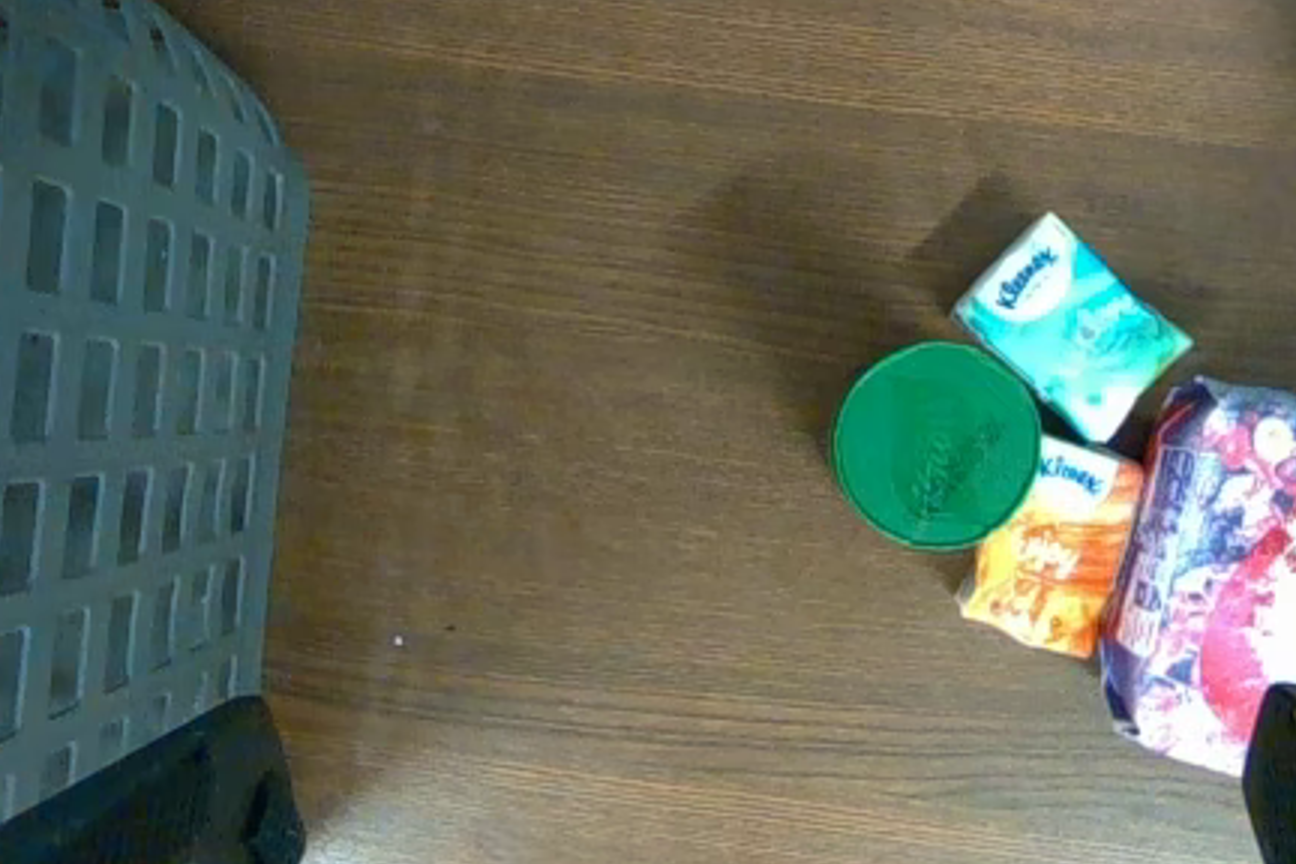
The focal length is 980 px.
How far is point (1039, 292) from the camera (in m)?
0.361
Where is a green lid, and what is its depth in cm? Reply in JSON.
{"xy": [934, 442], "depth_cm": 31.0}
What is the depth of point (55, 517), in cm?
25.8
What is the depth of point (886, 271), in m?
0.393
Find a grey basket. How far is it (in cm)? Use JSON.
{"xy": [61, 193], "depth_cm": 24.8}
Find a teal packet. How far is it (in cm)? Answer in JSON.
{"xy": [1048, 310], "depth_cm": 36.0}
